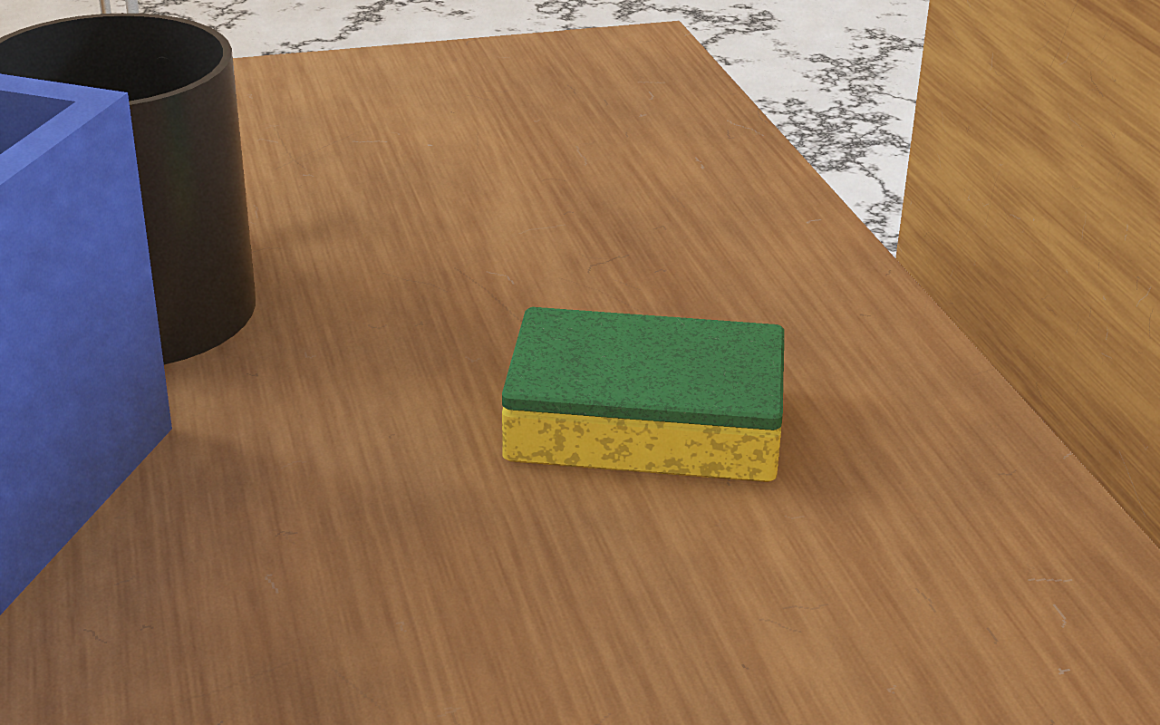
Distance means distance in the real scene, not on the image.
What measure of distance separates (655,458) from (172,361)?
0.180 meters

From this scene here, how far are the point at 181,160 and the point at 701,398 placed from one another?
0.627 feet

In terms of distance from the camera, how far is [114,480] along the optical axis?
53.4cm

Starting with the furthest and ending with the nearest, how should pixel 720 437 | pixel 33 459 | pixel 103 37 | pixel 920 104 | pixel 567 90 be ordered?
pixel 920 104 → pixel 567 90 → pixel 103 37 → pixel 720 437 → pixel 33 459

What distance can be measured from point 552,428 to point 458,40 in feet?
1.246

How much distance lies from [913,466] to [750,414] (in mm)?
63

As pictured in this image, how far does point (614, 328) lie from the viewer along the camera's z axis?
57.3 cm

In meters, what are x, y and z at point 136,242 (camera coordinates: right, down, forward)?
(-0.136, -0.037, 0.521)

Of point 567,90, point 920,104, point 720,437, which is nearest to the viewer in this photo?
point 720,437

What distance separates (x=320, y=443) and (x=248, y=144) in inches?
9.49

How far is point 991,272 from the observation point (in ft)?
3.006

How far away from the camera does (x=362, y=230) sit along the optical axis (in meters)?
0.688

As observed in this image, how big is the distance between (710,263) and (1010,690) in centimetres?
25.1

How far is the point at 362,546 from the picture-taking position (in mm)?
513

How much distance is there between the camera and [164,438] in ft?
1.838

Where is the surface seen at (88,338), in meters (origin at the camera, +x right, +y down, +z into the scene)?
(-0.146, -0.007, 0.504)

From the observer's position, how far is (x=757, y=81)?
2.444 m

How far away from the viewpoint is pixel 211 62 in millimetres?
608

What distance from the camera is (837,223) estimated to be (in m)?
0.701

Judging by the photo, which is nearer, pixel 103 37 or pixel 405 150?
pixel 103 37

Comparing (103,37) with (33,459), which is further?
(103,37)

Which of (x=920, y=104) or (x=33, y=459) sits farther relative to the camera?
(x=920, y=104)

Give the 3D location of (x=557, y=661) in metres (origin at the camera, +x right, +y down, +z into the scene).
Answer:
(-0.006, 0.083, 0.471)
